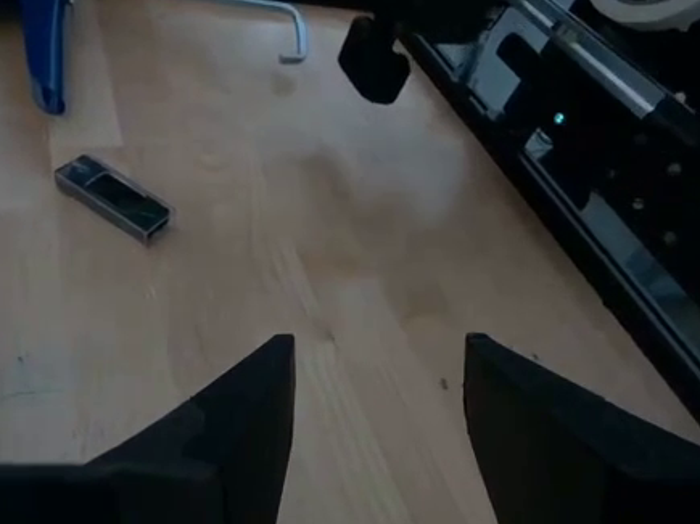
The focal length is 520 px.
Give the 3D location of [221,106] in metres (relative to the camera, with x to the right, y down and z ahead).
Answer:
(-0.097, -0.117, 0.390)

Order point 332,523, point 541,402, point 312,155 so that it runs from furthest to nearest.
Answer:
point 312,155 > point 332,523 > point 541,402

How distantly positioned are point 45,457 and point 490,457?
0.627 feet

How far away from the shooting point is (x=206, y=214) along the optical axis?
316 millimetres

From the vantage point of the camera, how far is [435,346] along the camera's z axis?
0.31 m

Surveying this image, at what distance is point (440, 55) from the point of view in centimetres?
52.7

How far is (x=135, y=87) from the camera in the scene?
373 mm

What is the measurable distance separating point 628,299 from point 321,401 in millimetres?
241

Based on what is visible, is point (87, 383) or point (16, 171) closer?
point (87, 383)

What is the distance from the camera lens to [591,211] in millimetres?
407

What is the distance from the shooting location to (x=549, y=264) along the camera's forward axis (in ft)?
1.29

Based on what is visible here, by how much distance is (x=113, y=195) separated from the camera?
11.43 inches

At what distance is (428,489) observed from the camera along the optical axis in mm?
249

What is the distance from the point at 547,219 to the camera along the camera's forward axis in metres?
0.42

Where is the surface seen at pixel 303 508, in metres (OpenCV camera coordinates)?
(-0.020, 0.107, 0.225)

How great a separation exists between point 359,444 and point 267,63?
33.3cm

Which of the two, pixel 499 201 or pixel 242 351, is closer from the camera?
pixel 242 351

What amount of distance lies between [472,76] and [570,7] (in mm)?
108

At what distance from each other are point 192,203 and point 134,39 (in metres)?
0.18

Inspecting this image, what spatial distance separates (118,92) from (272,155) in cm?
11.8

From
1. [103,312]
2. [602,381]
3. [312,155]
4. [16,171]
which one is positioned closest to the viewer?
[103,312]

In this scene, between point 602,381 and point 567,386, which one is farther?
point 602,381

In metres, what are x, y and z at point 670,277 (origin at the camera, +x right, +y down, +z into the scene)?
(0.216, 0.010, 0.362)
